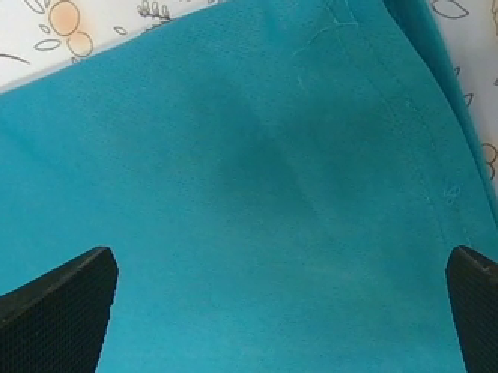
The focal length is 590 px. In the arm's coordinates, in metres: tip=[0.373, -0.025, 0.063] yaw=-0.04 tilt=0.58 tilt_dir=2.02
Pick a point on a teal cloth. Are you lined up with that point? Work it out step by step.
Teal cloth: at (270, 155)
Going straight down, the gripper lands at: (326, 190)
Error right in the picture ≈ -0.019 m
Error up in the picture ≈ 0.010 m
Picture right, in the arm's axes = (cos(yaw), sin(yaw)) = (cos(-0.04), sin(-0.04)) = (0.999, -0.040)
Picture up, in the arm's axes = (-sin(yaw), cos(yaw)) = (0.040, 0.999)
Move = error right × picture right + error up × picture up = -0.019 × (0.999, -0.040) + 0.010 × (0.040, 0.999) = (-0.019, 0.011) m
Goal = tip + move = (0.373, -0.025) + (-0.019, 0.011) = (0.354, -0.014) m
Length of the move = √((-0.019)² + 0.011²) = 0.022 m
Lined up (within 0.02 m)? 0.022 ≥ 0.02, so no
